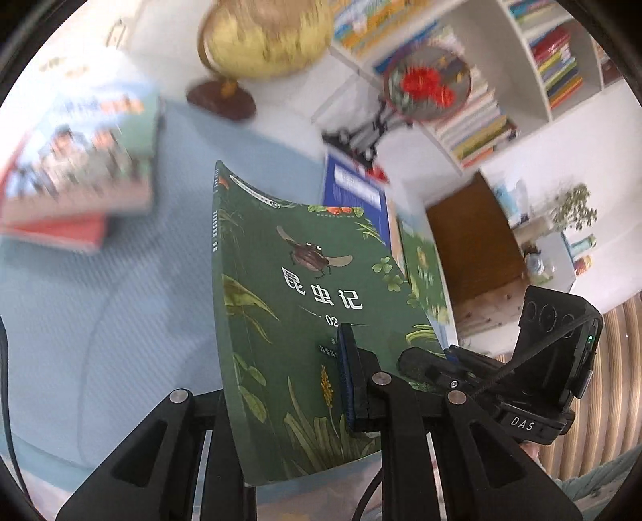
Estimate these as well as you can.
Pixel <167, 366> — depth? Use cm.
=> 17.0 centimetres or so.
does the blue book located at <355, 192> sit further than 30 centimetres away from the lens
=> Yes
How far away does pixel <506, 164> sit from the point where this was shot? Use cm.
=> 61.4 centimetres.
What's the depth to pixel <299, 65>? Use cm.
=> About 26.3 centimetres from the camera.
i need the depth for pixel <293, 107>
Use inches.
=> 19.1 inches, roughly.
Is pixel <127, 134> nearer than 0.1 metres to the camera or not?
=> No
